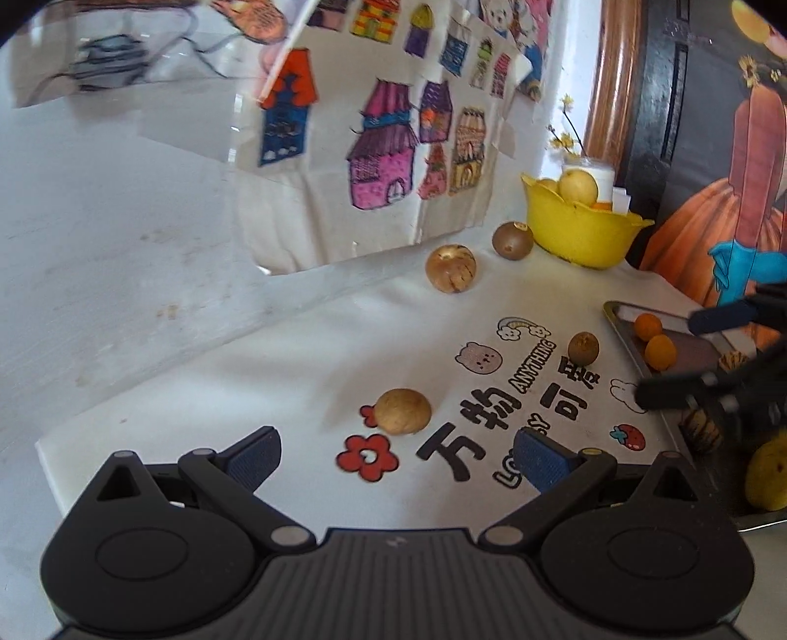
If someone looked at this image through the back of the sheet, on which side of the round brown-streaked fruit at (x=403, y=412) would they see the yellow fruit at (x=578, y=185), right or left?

left

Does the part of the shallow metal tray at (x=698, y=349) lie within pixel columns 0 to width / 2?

no

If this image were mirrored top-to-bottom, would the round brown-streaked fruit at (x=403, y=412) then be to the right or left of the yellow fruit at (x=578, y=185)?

left

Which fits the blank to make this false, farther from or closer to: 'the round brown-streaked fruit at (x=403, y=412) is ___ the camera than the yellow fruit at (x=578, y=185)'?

farther from

